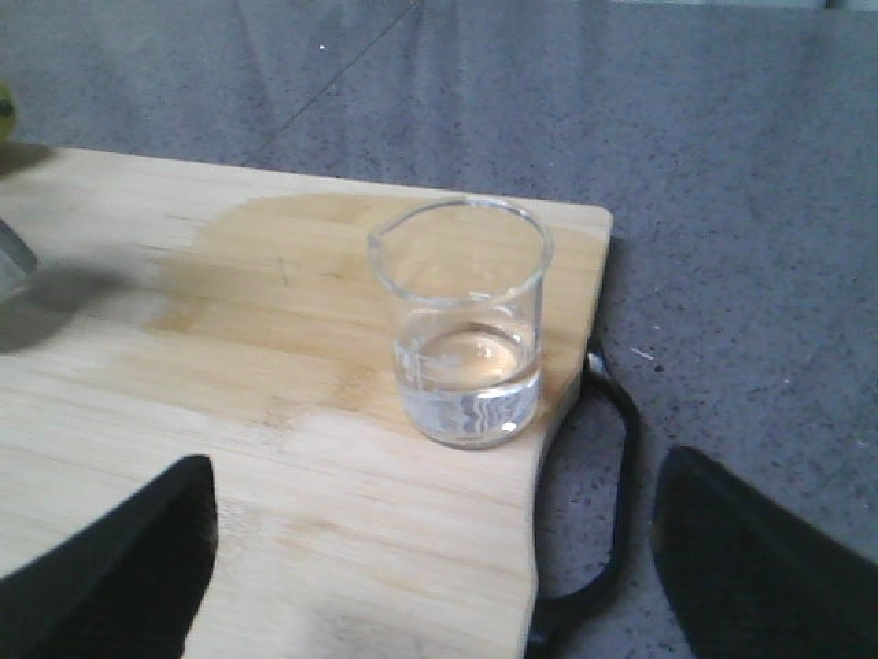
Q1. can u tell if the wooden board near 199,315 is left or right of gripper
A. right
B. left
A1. B

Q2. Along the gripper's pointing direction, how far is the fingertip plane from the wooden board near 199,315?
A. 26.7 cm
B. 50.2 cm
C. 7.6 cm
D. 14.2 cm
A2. D

